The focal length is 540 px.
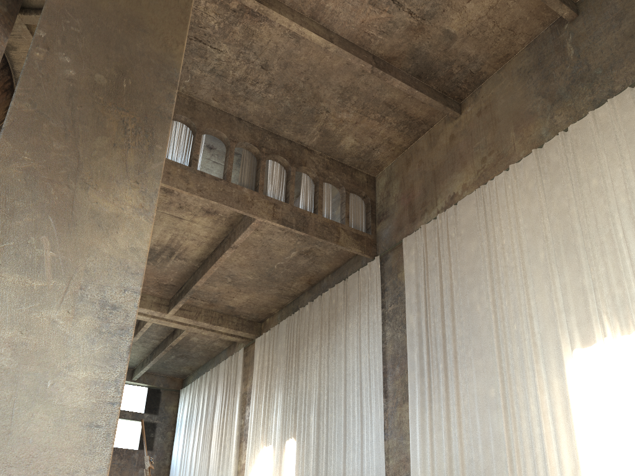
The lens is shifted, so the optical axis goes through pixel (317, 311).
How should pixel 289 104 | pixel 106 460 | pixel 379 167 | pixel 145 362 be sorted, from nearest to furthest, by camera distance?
1. pixel 106 460
2. pixel 289 104
3. pixel 379 167
4. pixel 145 362

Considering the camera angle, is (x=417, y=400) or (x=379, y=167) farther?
(x=379, y=167)

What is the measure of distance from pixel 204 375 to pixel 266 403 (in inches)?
287

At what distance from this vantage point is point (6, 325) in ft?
10.9

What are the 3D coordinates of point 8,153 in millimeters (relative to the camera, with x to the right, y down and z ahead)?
(-2077, -1066, 3668)

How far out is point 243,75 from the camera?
42.2 ft

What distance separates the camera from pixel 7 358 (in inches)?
128

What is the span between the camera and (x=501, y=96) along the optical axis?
12.2m

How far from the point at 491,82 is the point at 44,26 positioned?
10.9 metres

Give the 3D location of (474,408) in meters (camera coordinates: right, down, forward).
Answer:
(3.02, 1.87, 10.50)

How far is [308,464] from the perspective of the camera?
1527cm

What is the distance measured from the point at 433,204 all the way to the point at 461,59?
3279 millimetres

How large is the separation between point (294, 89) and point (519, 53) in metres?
5.16

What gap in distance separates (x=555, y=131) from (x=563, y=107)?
0.47 metres

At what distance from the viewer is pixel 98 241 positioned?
3.79 m

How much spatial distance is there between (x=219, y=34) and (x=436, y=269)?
23.1ft

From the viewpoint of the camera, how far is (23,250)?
3.51 m

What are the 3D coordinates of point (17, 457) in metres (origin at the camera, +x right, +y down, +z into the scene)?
(-1.71, 0.83, 3.11)

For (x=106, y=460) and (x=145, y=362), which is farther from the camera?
(x=145, y=362)

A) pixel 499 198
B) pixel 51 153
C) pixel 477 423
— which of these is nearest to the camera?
pixel 51 153

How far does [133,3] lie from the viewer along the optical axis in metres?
4.67

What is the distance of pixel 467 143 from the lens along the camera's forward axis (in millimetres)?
12866

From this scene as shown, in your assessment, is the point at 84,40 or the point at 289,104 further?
the point at 289,104
